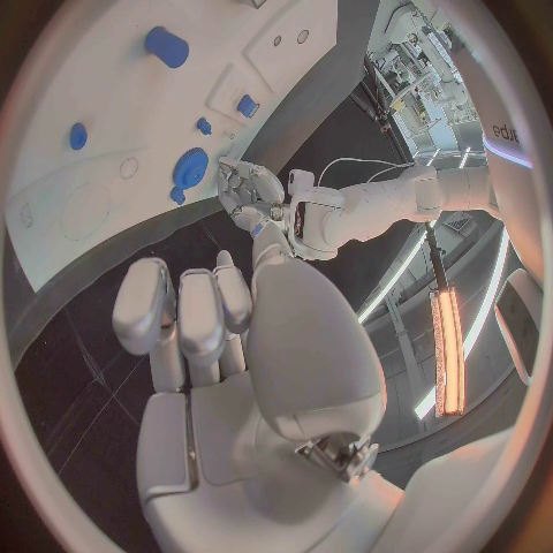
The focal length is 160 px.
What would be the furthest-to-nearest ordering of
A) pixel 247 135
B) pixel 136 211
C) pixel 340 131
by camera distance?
pixel 340 131
pixel 247 135
pixel 136 211

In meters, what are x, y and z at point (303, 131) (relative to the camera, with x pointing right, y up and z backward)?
(0.123, 0.435, -0.481)

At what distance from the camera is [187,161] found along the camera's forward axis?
0.585 feet

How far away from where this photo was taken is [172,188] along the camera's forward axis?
205mm

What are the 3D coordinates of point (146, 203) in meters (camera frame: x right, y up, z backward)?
(-0.183, 0.086, -0.176)

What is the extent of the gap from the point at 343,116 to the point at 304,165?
0.877 ft

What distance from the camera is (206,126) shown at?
0.482 feet

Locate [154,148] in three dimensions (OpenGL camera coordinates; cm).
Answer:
(-13.3, 11.8, -12.5)

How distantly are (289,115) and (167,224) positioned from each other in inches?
14.06

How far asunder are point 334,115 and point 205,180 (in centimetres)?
63.8

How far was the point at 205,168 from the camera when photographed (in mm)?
218

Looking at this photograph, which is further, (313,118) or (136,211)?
(313,118)

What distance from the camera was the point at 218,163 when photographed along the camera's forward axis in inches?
10.34

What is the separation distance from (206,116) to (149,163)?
0.287ft

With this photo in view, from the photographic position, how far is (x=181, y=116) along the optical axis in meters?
0.123

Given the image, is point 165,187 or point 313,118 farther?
point 313,118

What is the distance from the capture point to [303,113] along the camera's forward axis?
13.87 inches

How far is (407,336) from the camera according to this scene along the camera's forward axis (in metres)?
1.799

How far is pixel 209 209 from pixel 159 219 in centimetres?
17.8

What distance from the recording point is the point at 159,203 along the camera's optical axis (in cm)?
20.2

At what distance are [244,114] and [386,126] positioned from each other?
693 millimetres

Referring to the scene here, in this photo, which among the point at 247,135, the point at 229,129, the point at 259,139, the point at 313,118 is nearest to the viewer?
the point at 229,129

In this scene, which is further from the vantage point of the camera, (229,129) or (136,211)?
(229,129)
